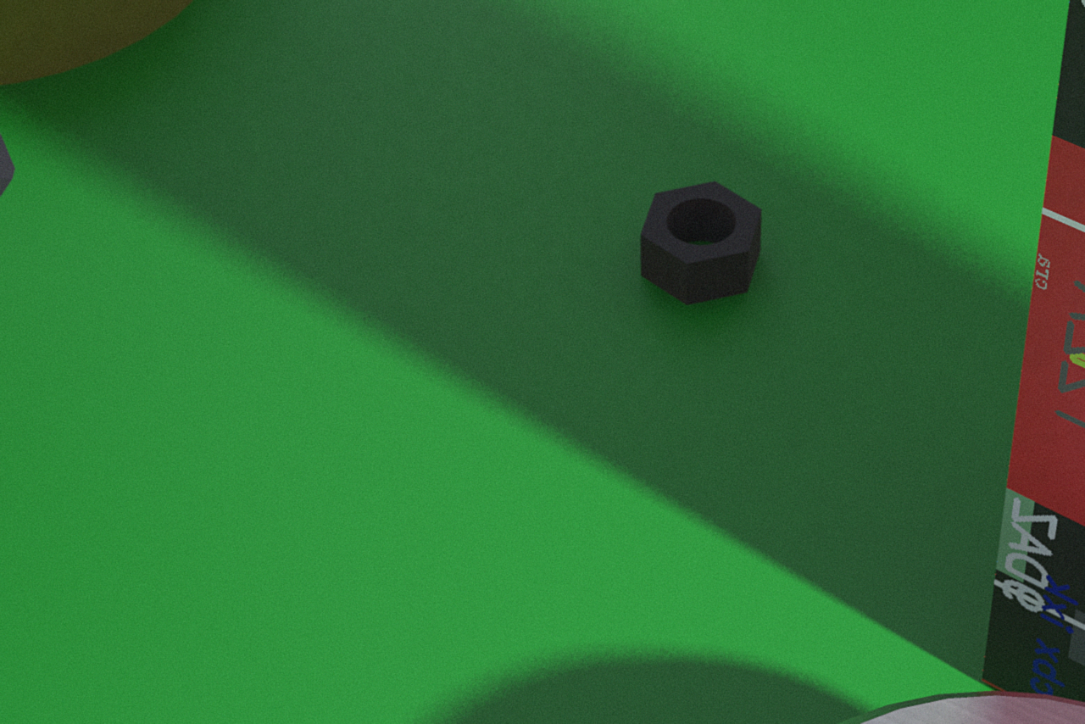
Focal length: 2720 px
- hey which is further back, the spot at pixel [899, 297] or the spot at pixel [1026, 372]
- the spot at pixel [899, 297]
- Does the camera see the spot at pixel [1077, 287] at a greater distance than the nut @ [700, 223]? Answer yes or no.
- no
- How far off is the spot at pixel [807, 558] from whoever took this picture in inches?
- 17.0 inches
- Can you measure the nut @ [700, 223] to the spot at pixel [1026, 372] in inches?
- 5.0 inches
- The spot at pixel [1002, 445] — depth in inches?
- 17.7 inches
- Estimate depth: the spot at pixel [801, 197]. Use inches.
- 19.4 inches
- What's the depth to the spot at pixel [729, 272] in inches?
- 18.6 inches
